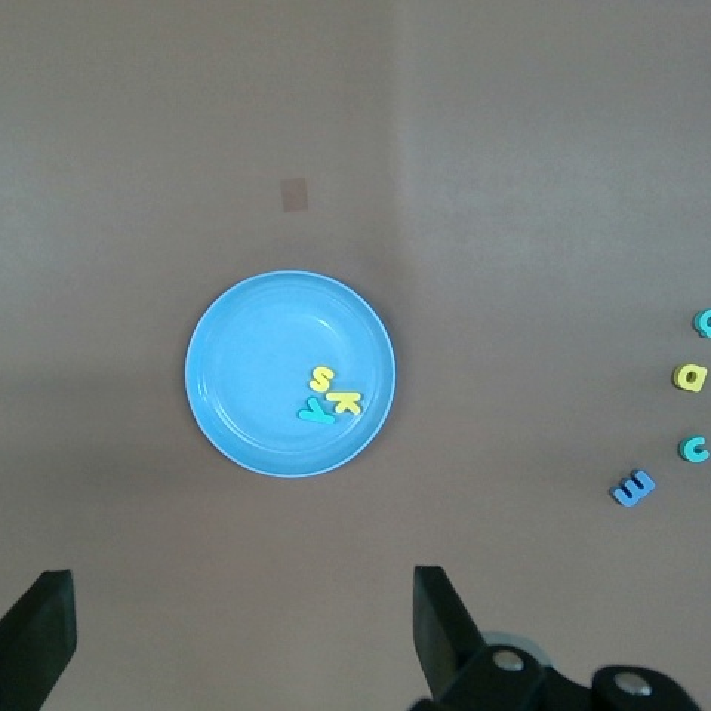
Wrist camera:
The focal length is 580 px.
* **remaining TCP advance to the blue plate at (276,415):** 397mm.
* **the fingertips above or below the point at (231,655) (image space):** Above.
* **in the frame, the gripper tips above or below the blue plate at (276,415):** Below.
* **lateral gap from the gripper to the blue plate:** Right 3mm.
